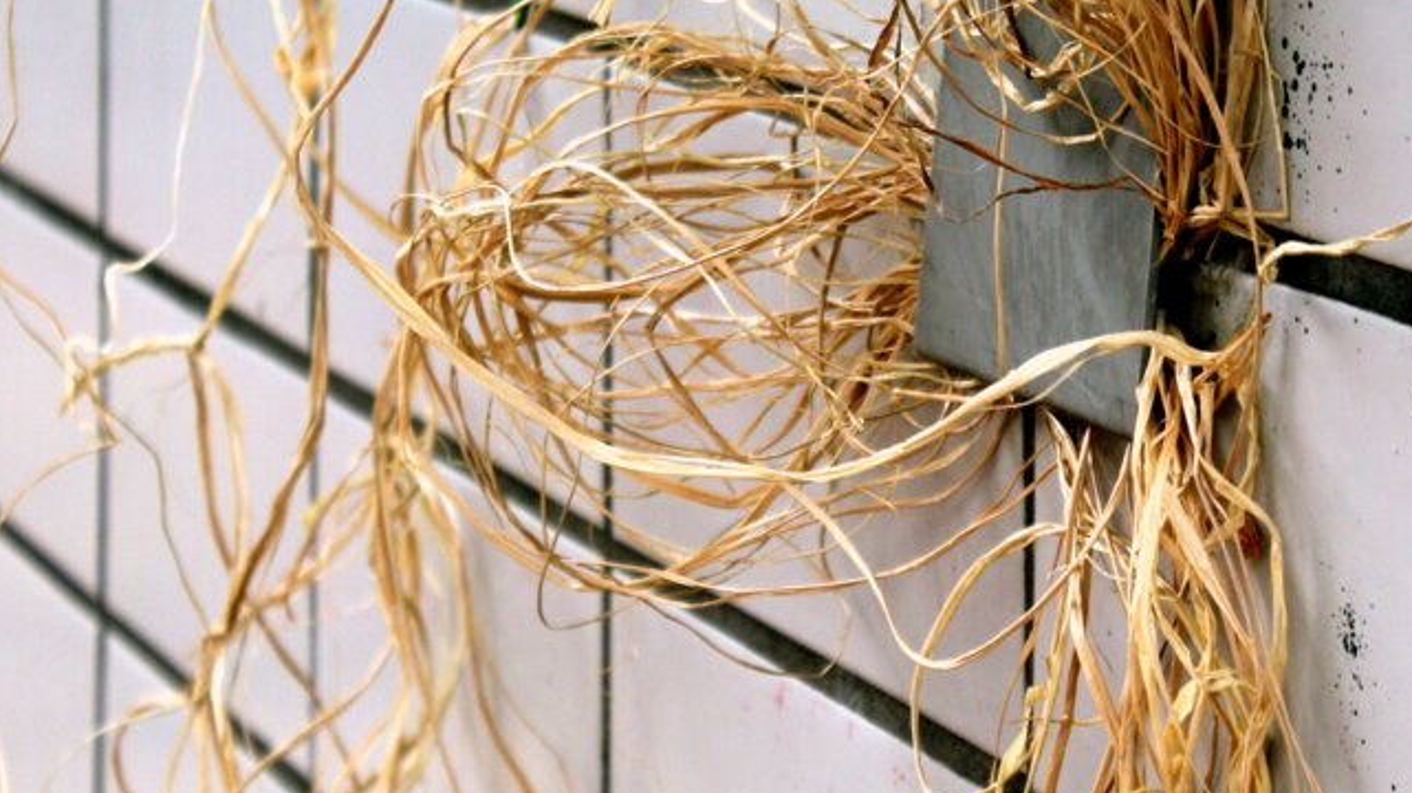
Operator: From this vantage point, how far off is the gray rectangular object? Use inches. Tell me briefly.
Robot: 40.4 inches or so.
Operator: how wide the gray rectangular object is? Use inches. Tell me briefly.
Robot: Probably around 2.7 inches.
